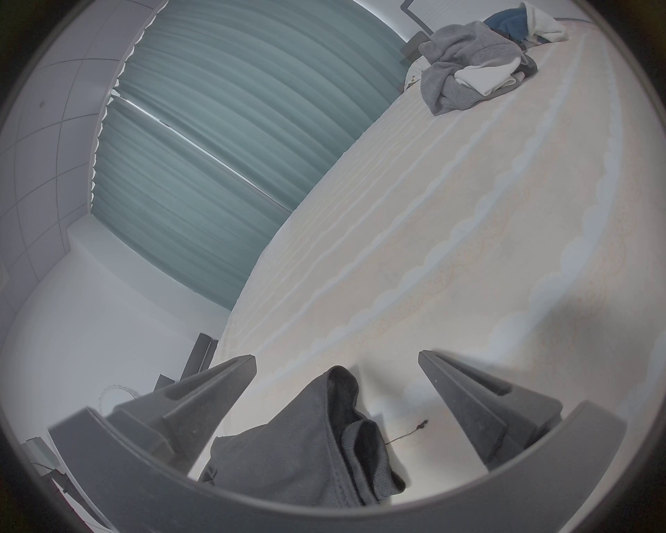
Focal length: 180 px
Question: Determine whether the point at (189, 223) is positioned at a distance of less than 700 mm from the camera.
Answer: No.

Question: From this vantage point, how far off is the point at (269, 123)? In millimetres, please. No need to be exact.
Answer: About 1082 mm.

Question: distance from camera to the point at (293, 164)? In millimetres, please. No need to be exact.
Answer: About 1283 mm.

